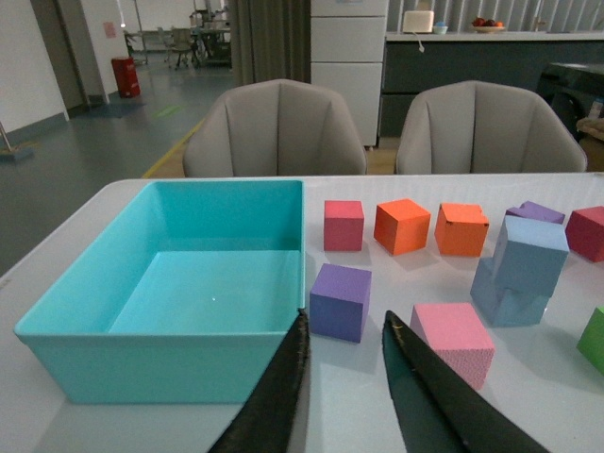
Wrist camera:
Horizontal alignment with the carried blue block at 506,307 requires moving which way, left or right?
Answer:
Going by the photo, right.
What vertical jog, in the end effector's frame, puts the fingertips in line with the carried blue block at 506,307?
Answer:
You'd move 8.5in down.
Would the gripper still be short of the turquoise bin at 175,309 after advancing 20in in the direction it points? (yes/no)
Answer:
No.
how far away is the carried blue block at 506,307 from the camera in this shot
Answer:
Roughly 16.7in from the viewpoint.
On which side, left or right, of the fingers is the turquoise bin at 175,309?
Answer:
Left!
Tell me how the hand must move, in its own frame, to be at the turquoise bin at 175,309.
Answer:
Shift 6.6in left, 9.9in down and 11.2in forward.
